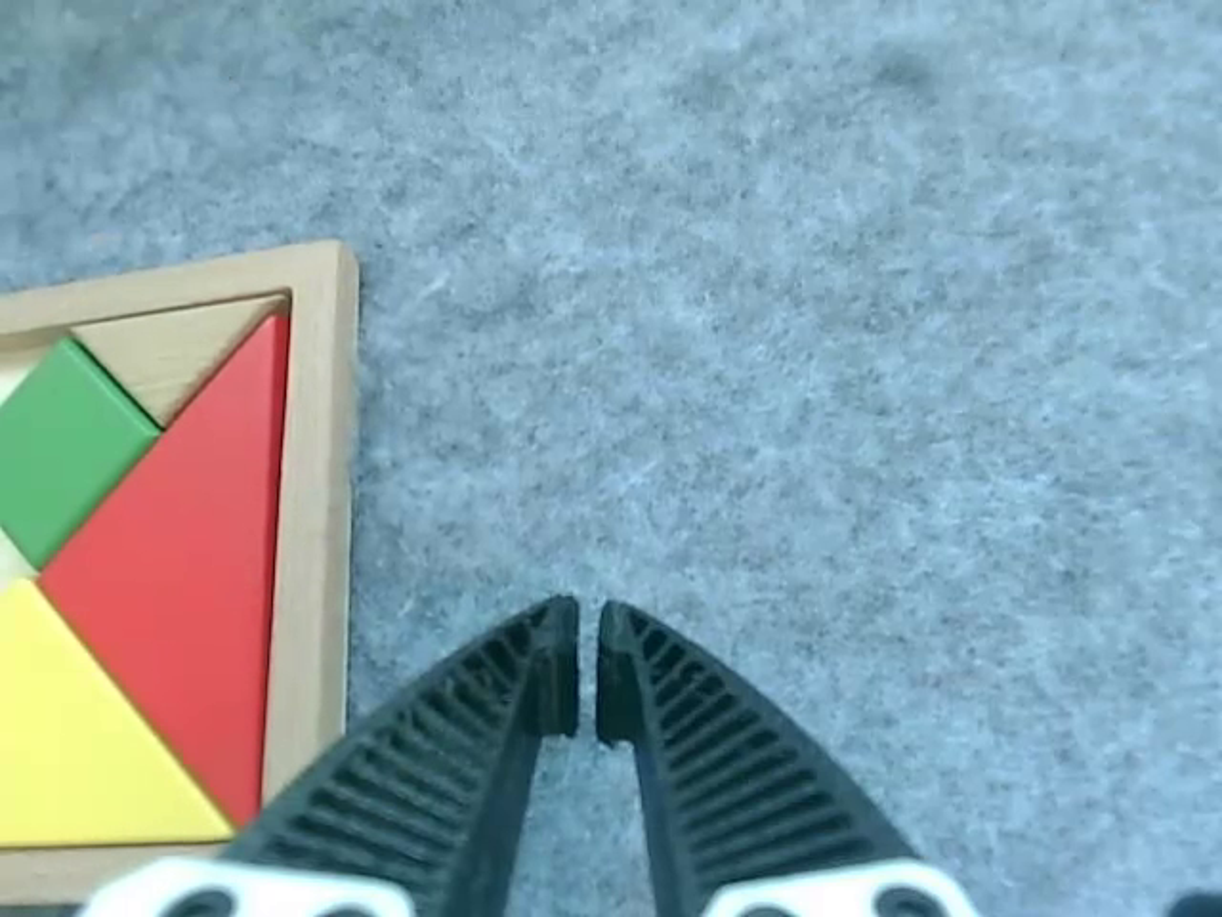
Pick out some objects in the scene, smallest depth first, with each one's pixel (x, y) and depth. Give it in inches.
- yellow triangle block: [79, 767], 6.1 in
- red triangle block: [168, 583], 6.3 in
- wooden puzzle tray: [174, 442], 6.6 in
- green square block: [69, 432], 6.8 in
- yellow triangle block: [161, 360], 6.9 in

